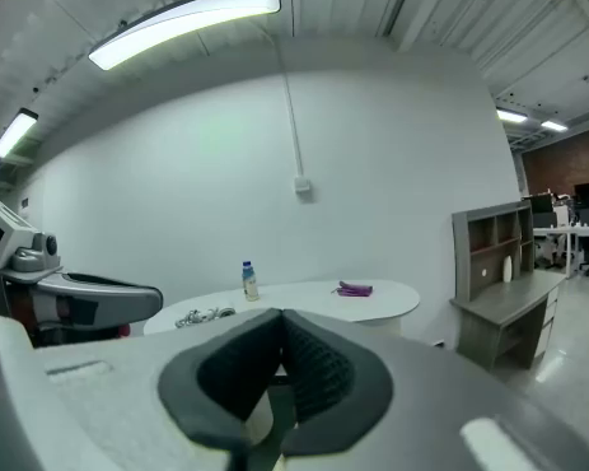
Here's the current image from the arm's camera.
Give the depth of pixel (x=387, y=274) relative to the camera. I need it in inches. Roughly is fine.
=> ~45 inches
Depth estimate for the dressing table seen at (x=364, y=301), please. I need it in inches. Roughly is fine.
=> ~31 inches
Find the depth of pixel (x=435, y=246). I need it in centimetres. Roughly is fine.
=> ~114 centimetres
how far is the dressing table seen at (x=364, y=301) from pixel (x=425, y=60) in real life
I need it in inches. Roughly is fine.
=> ~75 inches
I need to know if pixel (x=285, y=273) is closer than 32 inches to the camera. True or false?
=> false
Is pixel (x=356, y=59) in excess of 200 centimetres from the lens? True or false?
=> false
